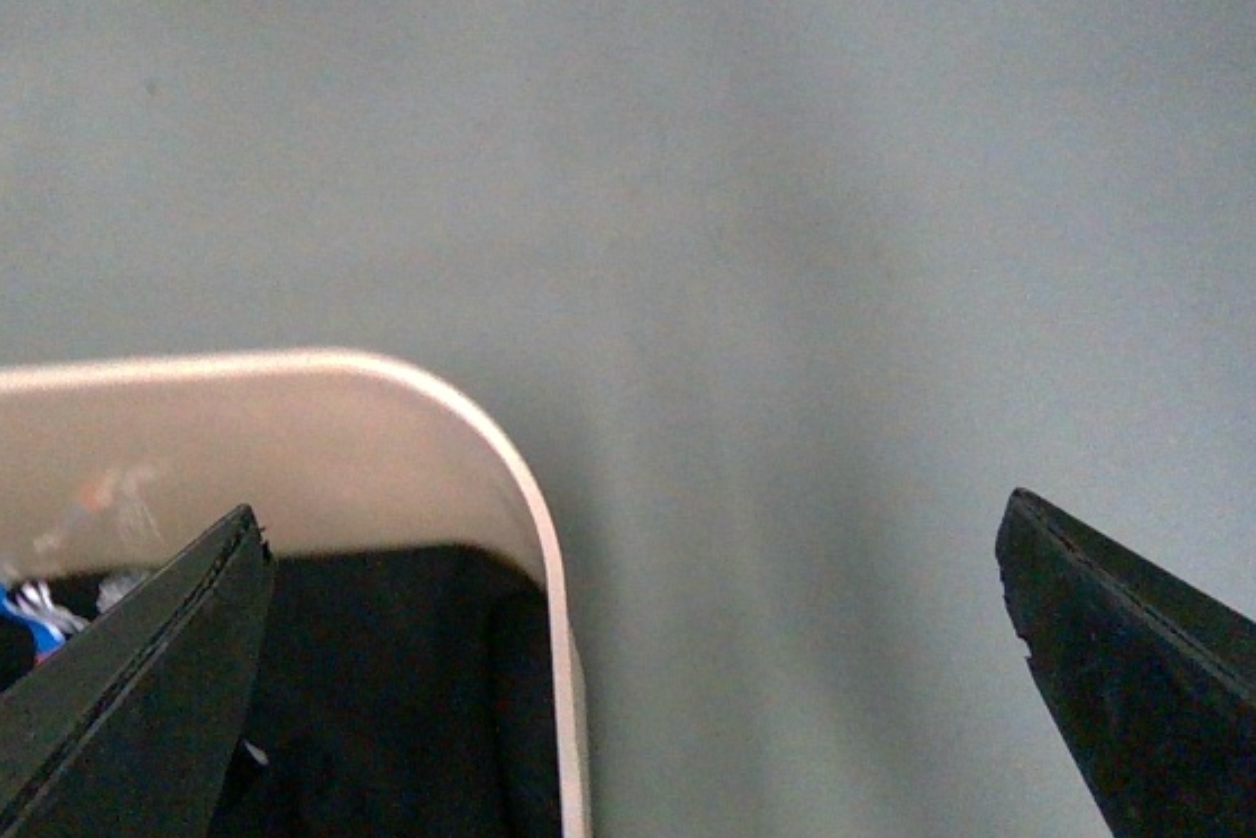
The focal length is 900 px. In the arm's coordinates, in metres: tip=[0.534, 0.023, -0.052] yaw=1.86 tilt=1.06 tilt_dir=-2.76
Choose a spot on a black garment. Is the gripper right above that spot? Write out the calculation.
Black garment: at (398, 715)
Where the gripper would land: (664, 743)
Error right in the picture: about -0.075 m
Error up in the picture: about -0.001 m
Picture right, in the arm's axes = (cos(yaw), sin(yaw)) = (cos(1.86), sin(1.86)) = (-0.285, 0.958)
Picture up, in the arm's axes = (-sin(yaw), cos(yaw)) = (-0.958, -0.285)
Move = error right * picture right + error up * picture up = -0.075 * (-0.285, 0.958) + (-0.001) * (-0.958, -0.285) = (0.022, -0.072) m
Goal = tip + move = (0.534, 0.023) + (0.022, -0.072) = (0.556, -0.049) m
Length of the move = sqrt(0.022^2 + (-0.072)^2) = 0.075 m
Lined up (within 0.02 m)? 0.075 >= 0.02, so no
